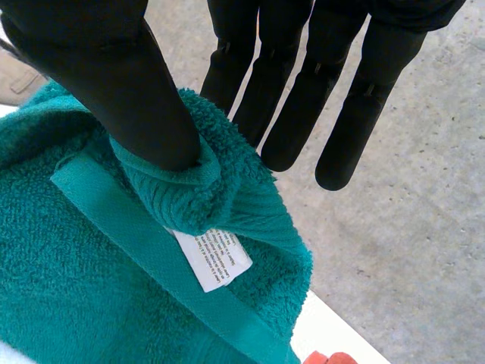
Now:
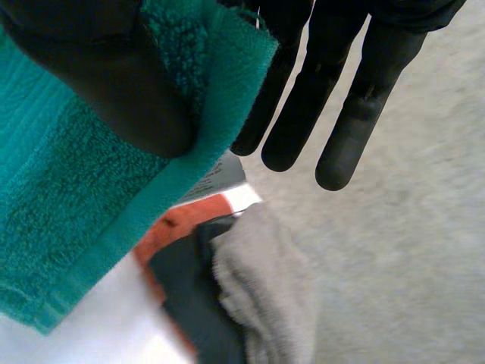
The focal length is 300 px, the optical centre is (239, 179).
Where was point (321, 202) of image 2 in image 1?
[461, 344]
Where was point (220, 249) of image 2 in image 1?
out of view
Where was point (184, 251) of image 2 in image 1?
out of view
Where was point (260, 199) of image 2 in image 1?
[374, 345]
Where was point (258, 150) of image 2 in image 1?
[361, 284]
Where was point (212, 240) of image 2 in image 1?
out of view
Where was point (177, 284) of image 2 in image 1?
out of view
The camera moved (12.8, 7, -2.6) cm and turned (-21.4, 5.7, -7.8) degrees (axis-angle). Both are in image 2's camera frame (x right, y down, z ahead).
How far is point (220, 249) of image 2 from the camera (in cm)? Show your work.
Same point in image 1: out of view, so can't triangulate
Depth ≈ 35.8 cm
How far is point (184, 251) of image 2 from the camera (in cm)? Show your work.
Same point in image 1: out of view, so can't triangulate
Depth ≈ 36.9 cm
